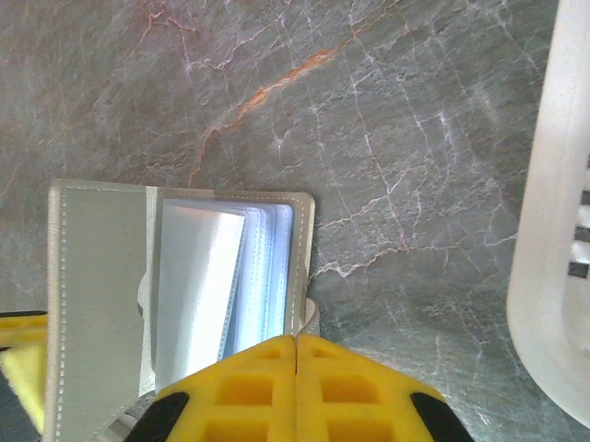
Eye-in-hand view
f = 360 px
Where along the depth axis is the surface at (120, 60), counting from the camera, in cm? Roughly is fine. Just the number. 23
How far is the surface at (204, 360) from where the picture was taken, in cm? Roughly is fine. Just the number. 13
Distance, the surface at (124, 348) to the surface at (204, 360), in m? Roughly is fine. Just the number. 0.04
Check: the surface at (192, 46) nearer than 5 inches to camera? no
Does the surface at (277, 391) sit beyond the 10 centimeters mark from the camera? no
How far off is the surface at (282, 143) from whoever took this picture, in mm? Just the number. 155
